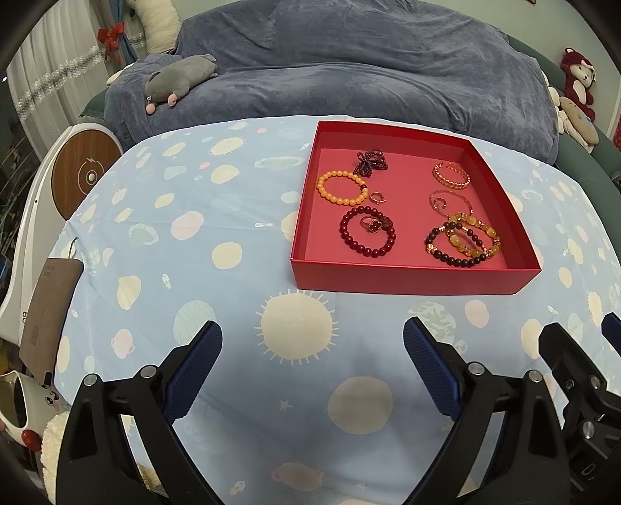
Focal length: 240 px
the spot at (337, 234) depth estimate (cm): 24.5
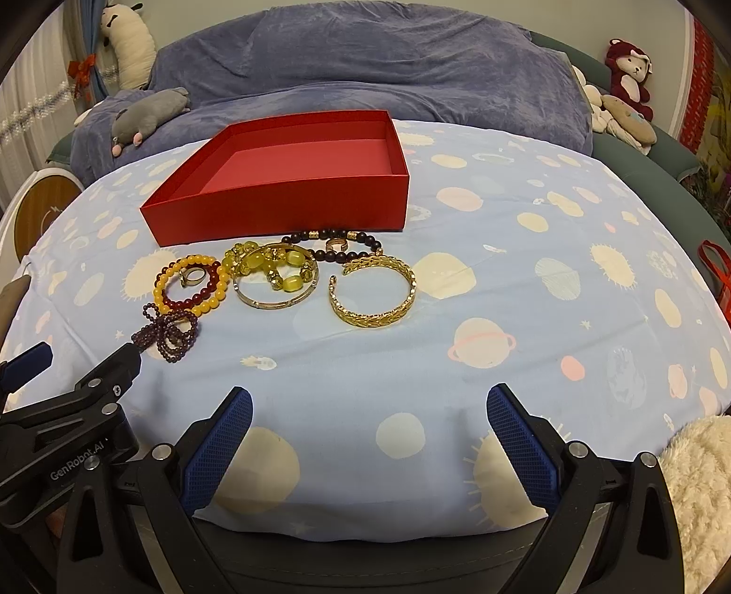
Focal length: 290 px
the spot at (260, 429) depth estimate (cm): 13.3
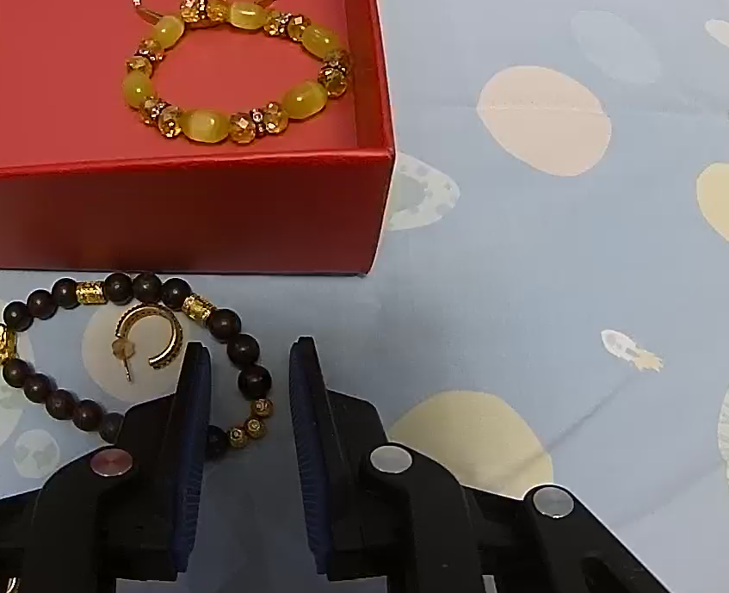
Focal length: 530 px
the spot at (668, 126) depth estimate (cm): 16.7
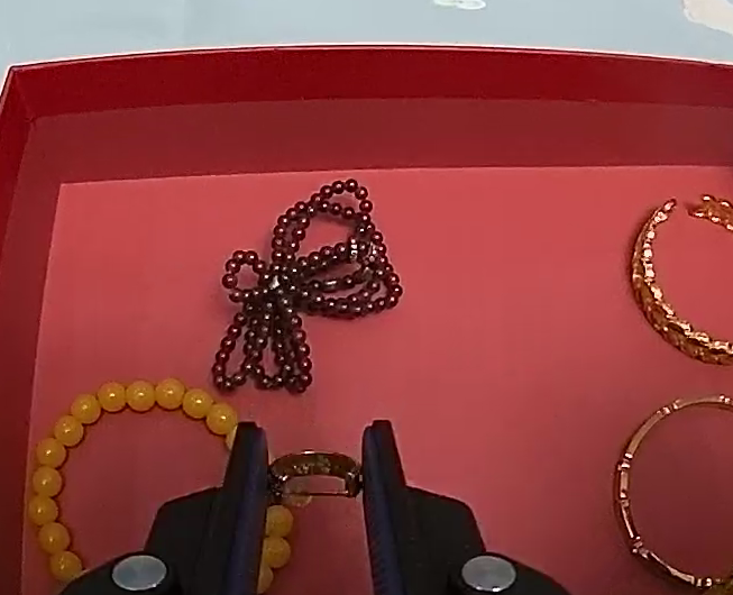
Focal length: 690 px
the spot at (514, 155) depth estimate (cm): 20.5
